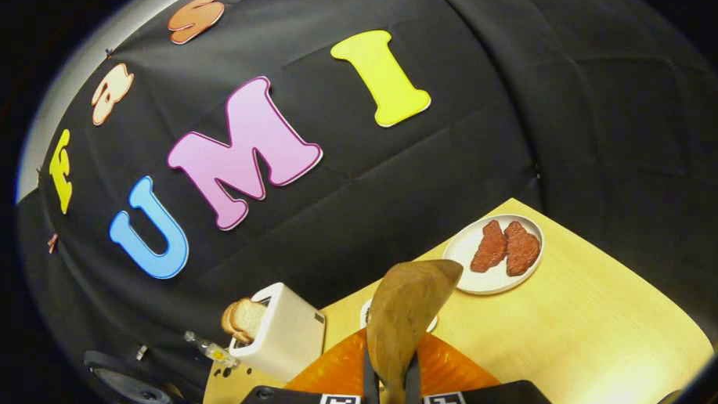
The wooden spoon seen at x=406, y=304 is how far from the camera, in meters?
Answer: The picture puts the wooden spoon seen at x=406, y=304 at a depth of 0.095 m.
Give me the depth of point x=448, y=209. (Unit: meters)
Answer: Measured from the camera, point x=448, y=209 is 0.703 m away.
How far does the wooden spoon seen at x=406, y=304 sit from point x=579, y=225, in meters?
Answer: A string stretched from point x=579, y=225 to the wooden spoon seen at x=406, y=304 would measure 0.952 m.
Any idea how far point x=197, y=150 is from point x=480, y=71, in meters?
Answer: The real-world distance between point x=197, y=150 and point x=480, y=71 is approximately 0.865 m.
What distance separates point x=448, y=209 from point x=234, y=211, in meters?
Answer: Going straight from point x=448, y=209 to point x=234, y=211 covers 0.613 m.
Tell me the distance from the viewpoint to point x=197, y=150. (Unit: meters)
Answer: Point x=197, y=150 is at a depth of 0.587 m.
Tell me the distance from the viewpoint to point x=480, y=71. (Unit: meters)
Answer: The range from the camera to point x=480, y=71 is 0.608 m.
